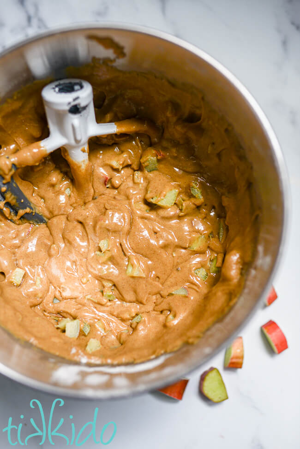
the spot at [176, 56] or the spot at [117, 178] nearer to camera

Between the spot at [176, 56] and the spot at [117, 178], the one that comes first in depth is the spot at [176, 56].

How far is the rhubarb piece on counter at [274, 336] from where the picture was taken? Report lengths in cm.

The rhubarb piece on counter at [274, 336] sits 37.5 centimetres from the camera.

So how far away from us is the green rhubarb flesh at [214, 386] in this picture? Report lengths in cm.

The depth of the green rhubarb flesh at [214, 386] is 36.6 centimetres.

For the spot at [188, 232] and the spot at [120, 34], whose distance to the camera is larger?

Looking at the spot at [188, 232] and the spot at [120, 34], the one further back is the spot at [188, 232].

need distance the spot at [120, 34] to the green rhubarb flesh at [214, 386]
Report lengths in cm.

The vector from the spot at [120, 34] to the green rhubarb flesh at [214, 386] has a length of 24.0 centimetres.

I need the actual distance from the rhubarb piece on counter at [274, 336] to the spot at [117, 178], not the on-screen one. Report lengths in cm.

From the rhubarb piece on counter at [274, 336] to the spot at [117, 178] it is 16.2 centimetres.

